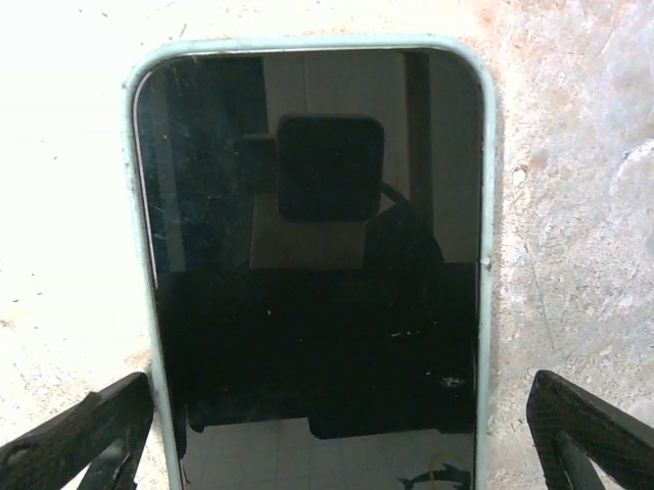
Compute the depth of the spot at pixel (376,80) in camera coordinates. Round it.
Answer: Approximately 0.08 m
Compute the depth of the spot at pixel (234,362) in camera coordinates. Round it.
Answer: Approximately 0.10 m
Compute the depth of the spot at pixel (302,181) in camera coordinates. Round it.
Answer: Approximately 0.09 m
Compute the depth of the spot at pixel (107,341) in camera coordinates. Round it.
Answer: Approximately 0.09 m
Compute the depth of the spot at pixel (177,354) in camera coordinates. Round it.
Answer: Approximately 0.10 m
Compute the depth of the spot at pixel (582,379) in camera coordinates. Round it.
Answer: Approximately 0.10 m
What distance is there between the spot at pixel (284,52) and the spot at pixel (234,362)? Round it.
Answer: Approximately 0.07 m
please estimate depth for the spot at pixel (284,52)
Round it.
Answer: Approximately 0.08 m
